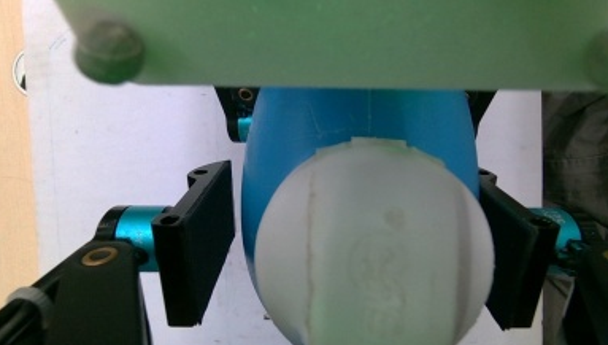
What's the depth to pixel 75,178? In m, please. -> 0.357
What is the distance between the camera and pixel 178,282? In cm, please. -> 9.8
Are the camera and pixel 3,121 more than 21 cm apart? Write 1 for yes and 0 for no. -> 1
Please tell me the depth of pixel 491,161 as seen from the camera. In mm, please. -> 312
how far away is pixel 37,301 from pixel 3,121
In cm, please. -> 42.4
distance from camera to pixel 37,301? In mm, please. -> 77
